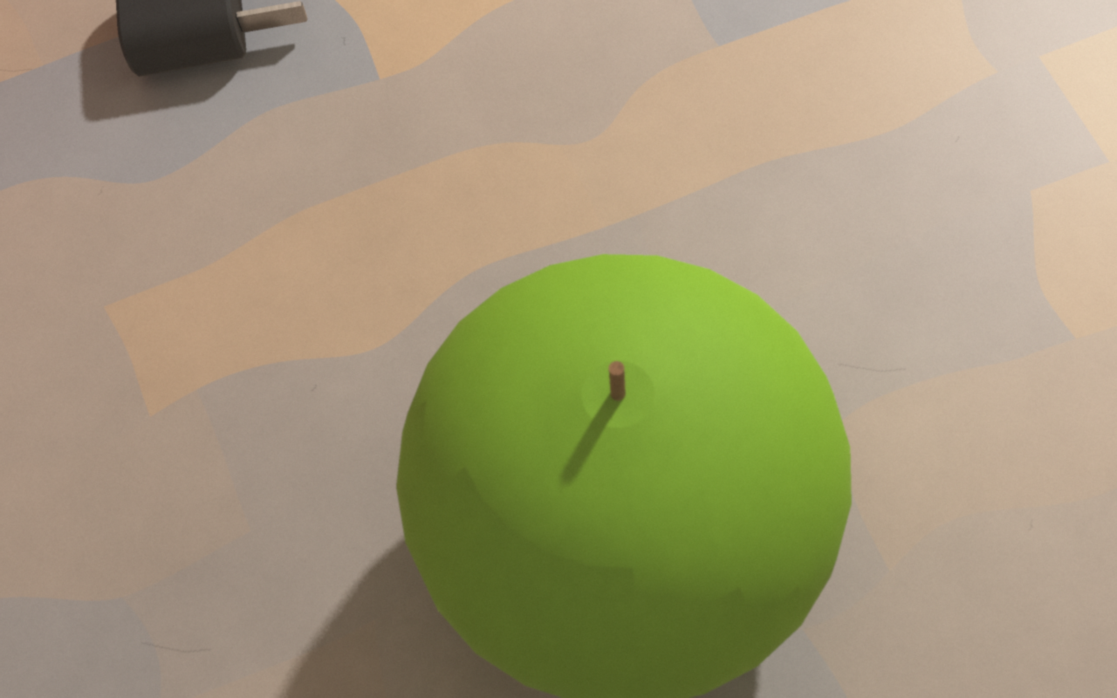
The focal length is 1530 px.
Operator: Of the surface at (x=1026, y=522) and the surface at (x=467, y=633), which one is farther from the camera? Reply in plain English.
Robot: I'd go with the surface at (x=1026, y=522).
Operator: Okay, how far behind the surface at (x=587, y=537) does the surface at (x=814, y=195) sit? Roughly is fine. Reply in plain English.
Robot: The surface at (x=814, y=195) is 4 inches farther back.
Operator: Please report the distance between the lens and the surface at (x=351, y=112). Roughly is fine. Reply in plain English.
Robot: Roughly 15 inches.
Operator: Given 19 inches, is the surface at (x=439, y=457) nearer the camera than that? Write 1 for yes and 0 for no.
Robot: 1
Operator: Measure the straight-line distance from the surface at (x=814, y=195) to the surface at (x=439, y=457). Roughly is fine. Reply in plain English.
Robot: 5 inches
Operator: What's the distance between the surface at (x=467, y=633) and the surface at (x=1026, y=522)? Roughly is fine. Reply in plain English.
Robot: It comes to 5 inches.
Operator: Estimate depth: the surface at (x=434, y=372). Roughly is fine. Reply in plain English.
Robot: About 11 inches.
